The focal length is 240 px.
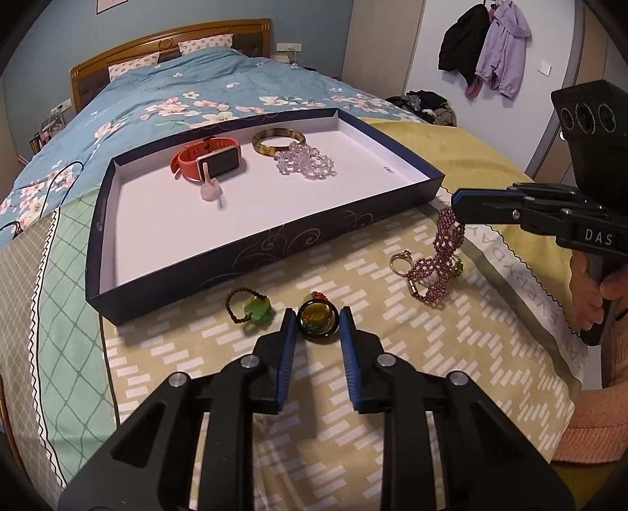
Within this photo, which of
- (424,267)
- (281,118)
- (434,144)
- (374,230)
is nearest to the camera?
(424,267)

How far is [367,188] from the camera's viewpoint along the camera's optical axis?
222 millimetres

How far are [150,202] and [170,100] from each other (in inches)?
25.66

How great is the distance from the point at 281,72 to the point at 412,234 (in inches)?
52.22

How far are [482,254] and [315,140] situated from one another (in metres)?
0.230

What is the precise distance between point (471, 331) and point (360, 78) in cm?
256.4

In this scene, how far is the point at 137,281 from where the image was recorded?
99 mm

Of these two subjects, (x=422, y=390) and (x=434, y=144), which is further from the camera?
(x=434, y=144)

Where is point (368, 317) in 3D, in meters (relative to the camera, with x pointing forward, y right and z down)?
(0.138, 0.031, 0.038)

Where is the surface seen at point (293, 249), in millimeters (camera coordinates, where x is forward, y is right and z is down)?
(157, -15, -2)

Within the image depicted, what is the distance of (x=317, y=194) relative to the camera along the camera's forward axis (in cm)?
20.6

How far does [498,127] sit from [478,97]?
0.828 ft

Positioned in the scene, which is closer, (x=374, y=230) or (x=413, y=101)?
(x=374, y=230)

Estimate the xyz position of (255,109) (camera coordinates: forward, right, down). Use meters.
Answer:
(0.572, -0.169, -0.400)

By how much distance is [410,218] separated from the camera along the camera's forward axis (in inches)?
7.98

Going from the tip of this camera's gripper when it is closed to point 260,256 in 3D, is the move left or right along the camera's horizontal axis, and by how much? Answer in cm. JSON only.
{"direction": "left", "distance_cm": 3.4}

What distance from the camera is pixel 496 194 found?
0.112 metres

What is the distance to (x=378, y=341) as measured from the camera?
9.4cm

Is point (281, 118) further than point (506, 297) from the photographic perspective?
Yes

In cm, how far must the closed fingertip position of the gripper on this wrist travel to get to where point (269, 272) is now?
4.3

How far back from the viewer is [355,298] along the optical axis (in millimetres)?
146

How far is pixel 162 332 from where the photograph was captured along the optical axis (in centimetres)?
11.4

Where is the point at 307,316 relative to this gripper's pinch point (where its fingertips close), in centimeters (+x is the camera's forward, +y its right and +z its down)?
(-0.6, -0.5, -0.2)

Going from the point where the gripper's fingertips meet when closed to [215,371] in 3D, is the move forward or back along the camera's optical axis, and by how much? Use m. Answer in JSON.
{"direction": "back", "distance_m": 0.024}

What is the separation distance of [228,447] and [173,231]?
16.0 centimetres

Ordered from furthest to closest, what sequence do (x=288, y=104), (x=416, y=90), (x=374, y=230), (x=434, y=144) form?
(x=416, y=90) > (x=288, y=104) > (x=434, y=144) > (x=374, y=230)

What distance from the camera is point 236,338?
12.0 cm
